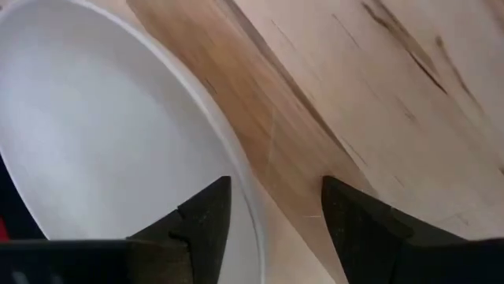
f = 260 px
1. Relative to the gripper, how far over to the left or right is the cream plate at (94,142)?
left 10.5 cm
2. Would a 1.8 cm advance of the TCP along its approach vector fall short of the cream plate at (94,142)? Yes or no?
yes
